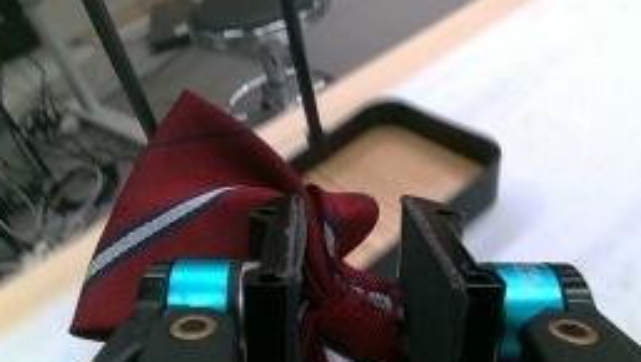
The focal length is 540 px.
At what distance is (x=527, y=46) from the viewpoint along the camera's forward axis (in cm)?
41.7

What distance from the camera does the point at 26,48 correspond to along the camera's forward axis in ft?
7.91

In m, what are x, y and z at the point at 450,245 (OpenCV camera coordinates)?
(0.021, 0.011, 0.089)

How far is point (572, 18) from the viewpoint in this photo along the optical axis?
43.4 centimetres

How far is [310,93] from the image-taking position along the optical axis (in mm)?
309

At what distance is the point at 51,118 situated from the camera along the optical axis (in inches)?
72.26

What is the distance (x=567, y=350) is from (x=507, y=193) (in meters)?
0.25

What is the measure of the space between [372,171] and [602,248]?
129 millimetres

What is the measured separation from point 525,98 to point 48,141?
5.701 feet

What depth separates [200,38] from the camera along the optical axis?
115.3 cm

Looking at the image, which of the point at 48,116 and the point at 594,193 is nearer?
the point at 594,193

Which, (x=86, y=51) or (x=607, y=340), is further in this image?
(x=86, y=51)

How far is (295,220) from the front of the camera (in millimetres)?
96

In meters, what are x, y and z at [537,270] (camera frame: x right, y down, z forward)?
(0.033, 0.014, 0.083)

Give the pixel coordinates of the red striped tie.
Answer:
(198, 183)

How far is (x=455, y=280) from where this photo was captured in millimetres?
79

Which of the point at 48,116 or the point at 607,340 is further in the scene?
the point at 48,116

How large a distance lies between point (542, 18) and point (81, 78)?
1.55 m
